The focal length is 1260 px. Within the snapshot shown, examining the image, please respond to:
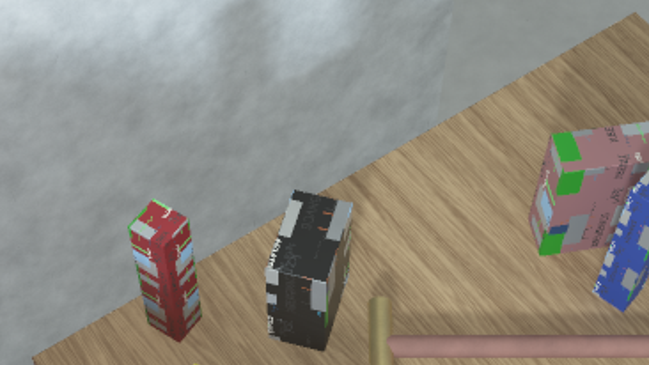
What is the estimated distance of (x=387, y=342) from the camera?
1339mm

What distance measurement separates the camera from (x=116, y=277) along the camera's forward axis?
201.1 centimetres

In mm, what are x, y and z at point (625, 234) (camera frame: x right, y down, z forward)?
(312, 54, 1303)

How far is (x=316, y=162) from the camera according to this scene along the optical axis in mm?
2146

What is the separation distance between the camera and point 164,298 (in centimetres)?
129.9

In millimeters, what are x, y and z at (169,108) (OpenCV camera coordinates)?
(-219, -103, 1798)

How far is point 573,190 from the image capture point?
52.70 inches

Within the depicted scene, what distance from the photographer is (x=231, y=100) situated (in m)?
1.875

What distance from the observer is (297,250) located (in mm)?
1267

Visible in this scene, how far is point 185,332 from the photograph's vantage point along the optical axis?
53.59 inches
